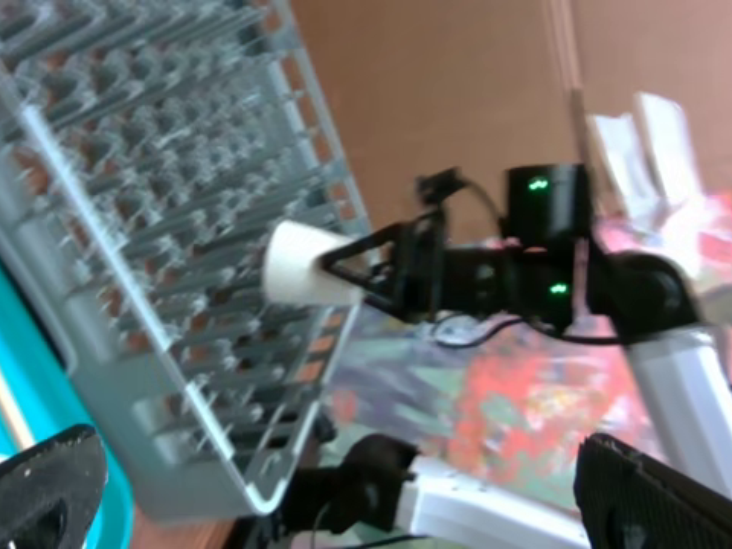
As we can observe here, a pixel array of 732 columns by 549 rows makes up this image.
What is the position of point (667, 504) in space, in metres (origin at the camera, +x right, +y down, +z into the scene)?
(0.043, 0.033, 0.072)

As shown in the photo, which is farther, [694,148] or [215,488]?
[694,148]

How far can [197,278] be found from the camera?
1.528 ft

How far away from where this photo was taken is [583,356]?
3.193 feet

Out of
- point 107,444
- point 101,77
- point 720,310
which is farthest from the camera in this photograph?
point 720,310

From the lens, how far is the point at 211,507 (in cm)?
37.2

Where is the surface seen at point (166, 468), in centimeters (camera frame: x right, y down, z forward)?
(-14.8, 14.4, 35.8)

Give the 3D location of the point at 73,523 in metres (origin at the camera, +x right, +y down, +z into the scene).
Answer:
(-0.051, 0.043, 0.082)

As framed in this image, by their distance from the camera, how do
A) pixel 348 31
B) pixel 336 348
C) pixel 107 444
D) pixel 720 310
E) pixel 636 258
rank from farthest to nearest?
pixel 720 310 → pixel 348 31 → pixel 336 348 → pixel 636 258 → pixel 107 444

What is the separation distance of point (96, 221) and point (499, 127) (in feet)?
2.228

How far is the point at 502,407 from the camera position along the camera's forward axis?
1.061 meters

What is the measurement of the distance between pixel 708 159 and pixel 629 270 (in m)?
0.538

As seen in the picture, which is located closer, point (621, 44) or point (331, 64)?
point (621, 44)

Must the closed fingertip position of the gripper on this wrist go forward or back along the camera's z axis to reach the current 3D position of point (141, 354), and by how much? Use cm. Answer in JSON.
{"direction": "forward", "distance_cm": 22.1}

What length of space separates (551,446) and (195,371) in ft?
2.954

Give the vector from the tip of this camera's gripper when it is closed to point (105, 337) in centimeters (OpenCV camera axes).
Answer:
(-16.6, 0.8, 22.3)

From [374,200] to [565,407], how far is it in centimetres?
57.5

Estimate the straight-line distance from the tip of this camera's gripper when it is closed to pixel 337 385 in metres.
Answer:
1.063

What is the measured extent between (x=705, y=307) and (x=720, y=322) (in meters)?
0.042

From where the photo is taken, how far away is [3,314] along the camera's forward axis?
1.008ft

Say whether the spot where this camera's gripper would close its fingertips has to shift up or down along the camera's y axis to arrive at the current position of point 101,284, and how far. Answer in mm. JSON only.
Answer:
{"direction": "up", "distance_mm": 28}

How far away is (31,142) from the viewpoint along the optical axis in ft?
0.866

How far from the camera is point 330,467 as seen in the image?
46.9cm

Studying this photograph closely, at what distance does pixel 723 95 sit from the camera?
73.1 cm

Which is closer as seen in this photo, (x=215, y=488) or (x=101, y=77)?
(x=215, y=488)

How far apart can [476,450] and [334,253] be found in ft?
2.820

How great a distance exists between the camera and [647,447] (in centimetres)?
102.7
